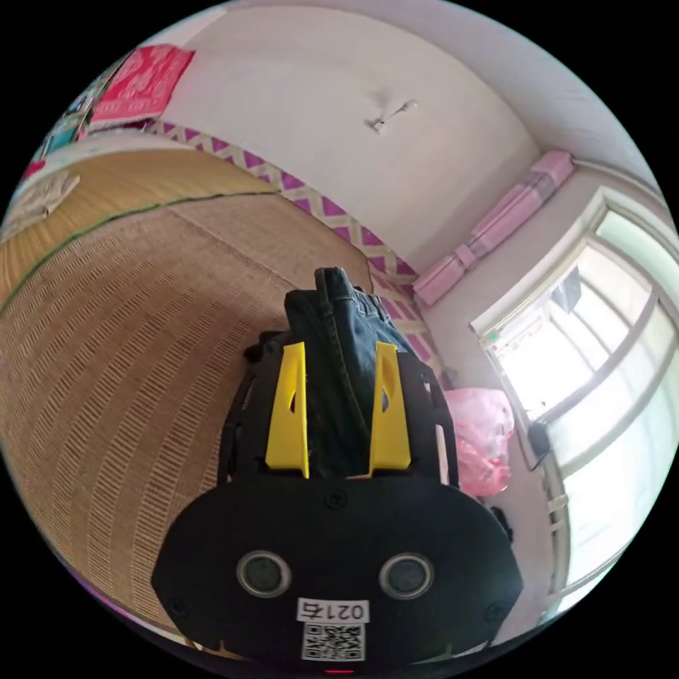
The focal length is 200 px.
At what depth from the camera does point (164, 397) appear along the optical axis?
249mm

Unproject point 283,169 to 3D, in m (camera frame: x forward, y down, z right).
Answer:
(1.548, -1.831, -0.600)

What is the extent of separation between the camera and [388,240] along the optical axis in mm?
1989

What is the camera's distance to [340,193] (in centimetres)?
171.3

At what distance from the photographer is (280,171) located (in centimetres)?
155.7

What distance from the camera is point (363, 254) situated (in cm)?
193.0

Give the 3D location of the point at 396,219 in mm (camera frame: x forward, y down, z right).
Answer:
(1856, -1361, 571)

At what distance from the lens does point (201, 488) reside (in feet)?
0.687

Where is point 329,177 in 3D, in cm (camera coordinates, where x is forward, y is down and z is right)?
(162.1, -171.5, -12.7)

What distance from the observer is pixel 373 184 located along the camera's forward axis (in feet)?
5.422

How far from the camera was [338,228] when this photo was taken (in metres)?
1.910

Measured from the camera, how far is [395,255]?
2087 mm
